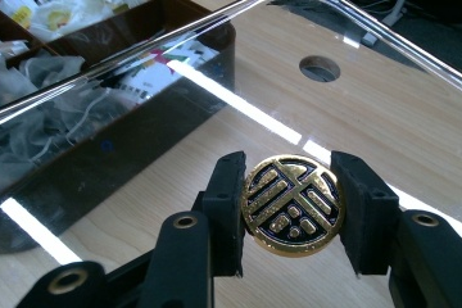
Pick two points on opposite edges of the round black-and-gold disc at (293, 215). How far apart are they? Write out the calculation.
Physical size ≈ 3.1 cm
Opposite edges: (293, 155), (293, 256)
Size in the image = 256 − 155 = 101 px
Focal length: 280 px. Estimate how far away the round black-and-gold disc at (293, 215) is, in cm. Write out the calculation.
Depth = focal length × physical size / size in the image = 280 × 3.1 / 101 = 8.6 cm
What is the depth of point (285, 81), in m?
0.32
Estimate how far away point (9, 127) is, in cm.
18.2
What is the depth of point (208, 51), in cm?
27.7
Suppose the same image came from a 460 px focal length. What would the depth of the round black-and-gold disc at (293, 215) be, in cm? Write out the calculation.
Depth = focal length × physical size / size in the image = 460 × 3.1 / 101 = 14.1 cm
